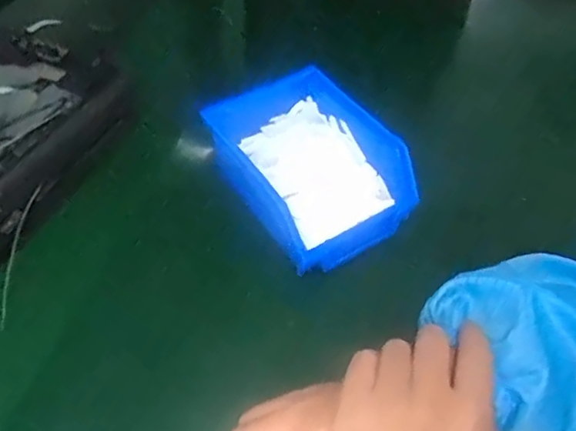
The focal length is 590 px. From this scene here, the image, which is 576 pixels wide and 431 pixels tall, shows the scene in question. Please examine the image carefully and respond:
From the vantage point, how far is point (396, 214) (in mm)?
434

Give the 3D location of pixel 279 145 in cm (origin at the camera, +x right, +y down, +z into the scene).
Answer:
(-0.6, -5.5, 46.5)

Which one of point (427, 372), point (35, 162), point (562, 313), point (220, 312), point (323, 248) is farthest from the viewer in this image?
point (220, 312)

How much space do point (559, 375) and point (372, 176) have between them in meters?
0.19

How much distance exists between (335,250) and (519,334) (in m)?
0.13

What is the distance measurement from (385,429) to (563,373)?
0.404ft

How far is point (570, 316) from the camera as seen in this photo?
339mm

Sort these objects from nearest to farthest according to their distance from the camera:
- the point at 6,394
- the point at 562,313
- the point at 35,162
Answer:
the point at 562,313 < the point at 35,162 < the point at 6,394

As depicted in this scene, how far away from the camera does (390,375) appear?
30.6 cm

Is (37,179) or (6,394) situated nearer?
(37,179)

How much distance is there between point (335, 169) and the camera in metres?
0.45

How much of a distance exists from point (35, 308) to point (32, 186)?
141mm

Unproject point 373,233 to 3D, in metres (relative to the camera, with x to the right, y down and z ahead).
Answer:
(0.061, 0.013, 0.427)

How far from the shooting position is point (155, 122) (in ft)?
1.64

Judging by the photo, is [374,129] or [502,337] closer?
[502,337]

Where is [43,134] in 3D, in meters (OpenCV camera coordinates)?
(-0.195, -0.065, 0.473)

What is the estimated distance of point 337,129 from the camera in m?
0.47

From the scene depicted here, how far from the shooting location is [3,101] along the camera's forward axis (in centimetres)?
50.1

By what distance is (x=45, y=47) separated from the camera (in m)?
0.54

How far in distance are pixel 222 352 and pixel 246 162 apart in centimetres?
33.8

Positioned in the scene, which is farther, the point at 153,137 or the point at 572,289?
the point at 153,137

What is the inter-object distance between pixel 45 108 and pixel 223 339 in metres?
0.33

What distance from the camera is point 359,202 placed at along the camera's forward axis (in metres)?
0.45
